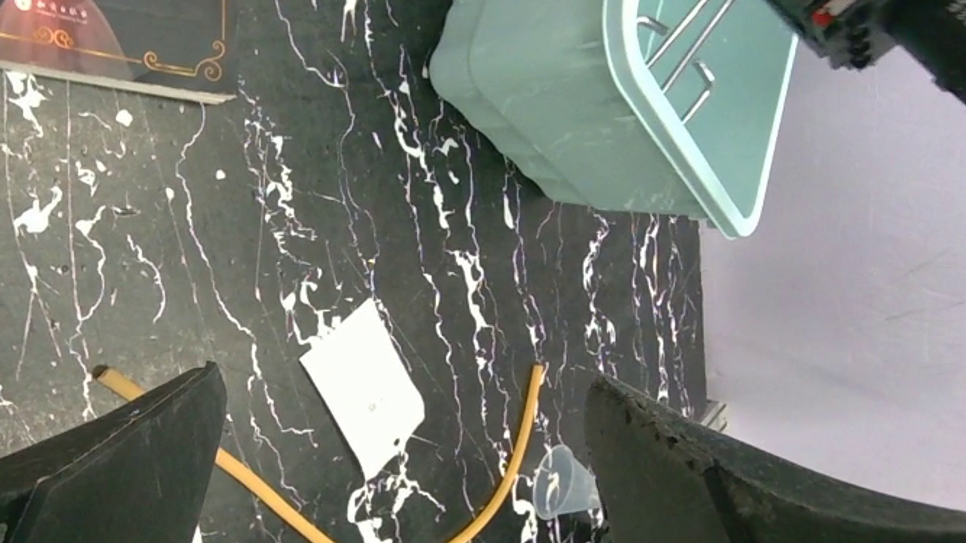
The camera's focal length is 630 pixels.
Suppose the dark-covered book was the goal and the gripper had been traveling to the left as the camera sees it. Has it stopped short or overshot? Stopped short.
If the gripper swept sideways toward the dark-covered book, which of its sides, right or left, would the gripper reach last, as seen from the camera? Left.
